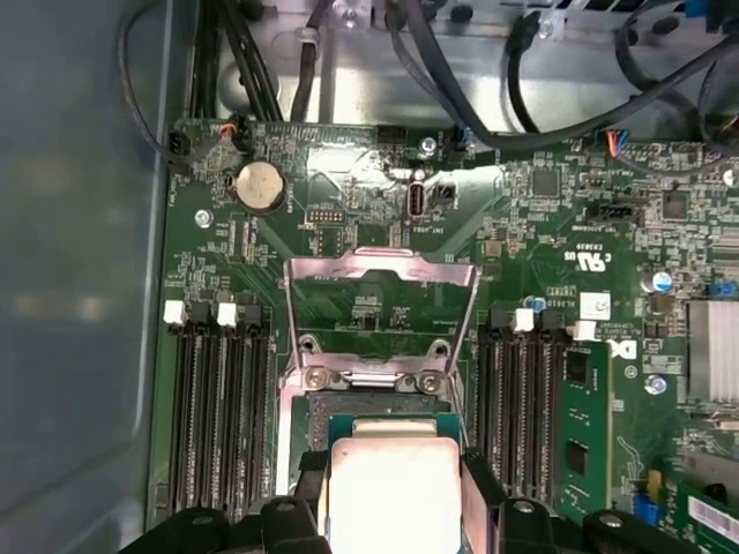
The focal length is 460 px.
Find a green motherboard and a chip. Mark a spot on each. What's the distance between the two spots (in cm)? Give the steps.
Green motherboard: at (579, 406), depth ≈ 17.5 cm
Chip: at (575, 453), depth ≈ 17.4 cm
Offset across the image ≈ 1.8 cm
Depth offset = 17.5 - 17.4 = 0.1 cm
Straight-line distance = √(offset across the image² + depth offset²) = √(1.8² + 0.1²) = 1.8 cm
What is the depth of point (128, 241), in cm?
16.9
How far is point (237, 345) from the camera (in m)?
0.187
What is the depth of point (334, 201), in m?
0.196
